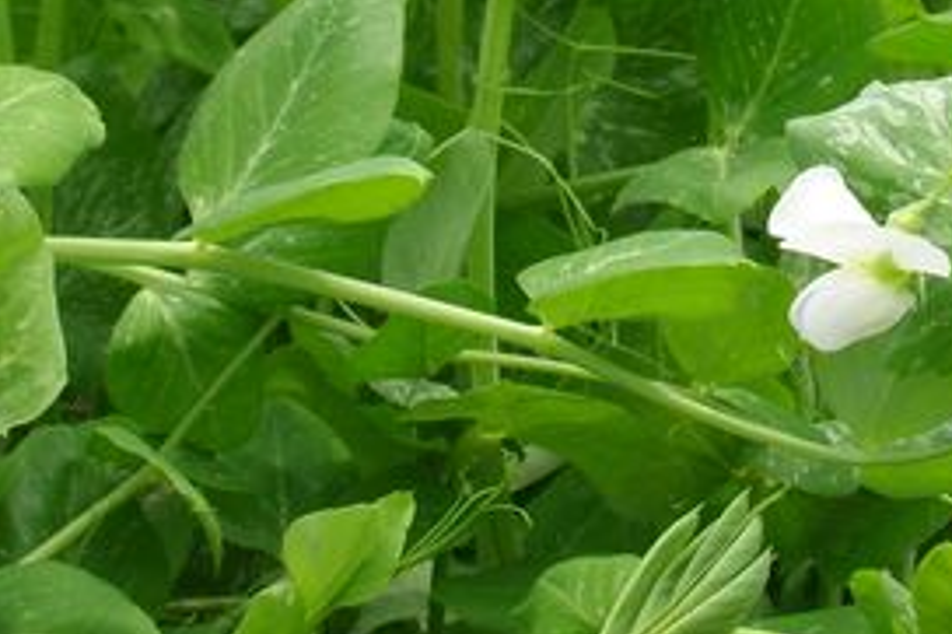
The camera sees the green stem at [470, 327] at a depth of 65 cm.
